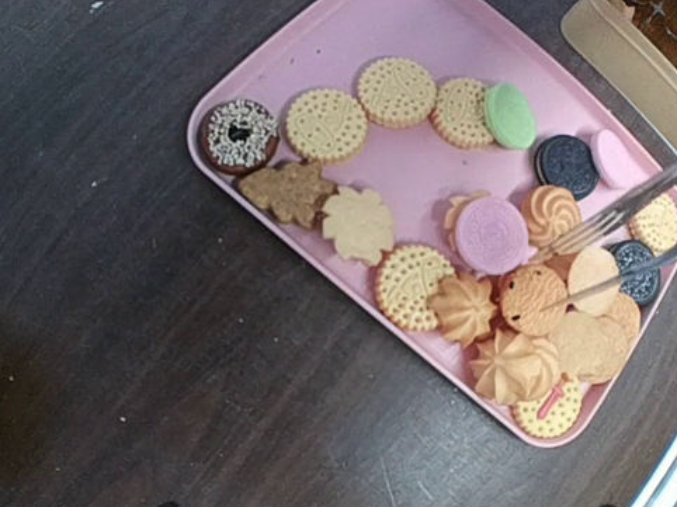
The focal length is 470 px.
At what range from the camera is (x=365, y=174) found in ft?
0.907

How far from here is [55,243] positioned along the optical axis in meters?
0.257

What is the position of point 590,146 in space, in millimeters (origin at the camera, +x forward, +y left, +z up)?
(284, -168, 76)

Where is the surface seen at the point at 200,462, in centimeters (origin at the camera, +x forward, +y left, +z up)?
(24.3, 8.1, -11.6)

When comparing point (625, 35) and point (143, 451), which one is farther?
point (625, 35)

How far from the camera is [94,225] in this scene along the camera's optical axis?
261 millimetres

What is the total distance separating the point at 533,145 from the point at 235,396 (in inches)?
9.56

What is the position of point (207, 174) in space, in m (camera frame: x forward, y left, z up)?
(0.271, 0.078, 0.047)

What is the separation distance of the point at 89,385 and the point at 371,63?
0.262 m

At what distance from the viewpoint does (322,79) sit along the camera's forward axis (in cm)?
28.5

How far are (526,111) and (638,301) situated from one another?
147mm

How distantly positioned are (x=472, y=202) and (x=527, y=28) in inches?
6.55

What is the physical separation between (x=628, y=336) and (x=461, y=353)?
0.117 meters

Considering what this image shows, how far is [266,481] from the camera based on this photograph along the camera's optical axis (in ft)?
0.802

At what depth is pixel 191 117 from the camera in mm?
262

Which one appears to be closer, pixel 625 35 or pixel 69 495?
pixel 69 495

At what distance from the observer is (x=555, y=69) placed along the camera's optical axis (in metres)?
0.295

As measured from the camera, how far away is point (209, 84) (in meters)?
0.282

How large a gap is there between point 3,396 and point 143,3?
0.276 m

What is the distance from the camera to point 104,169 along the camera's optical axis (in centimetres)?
26.7

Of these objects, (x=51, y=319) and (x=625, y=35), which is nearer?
(x=51, y=319)
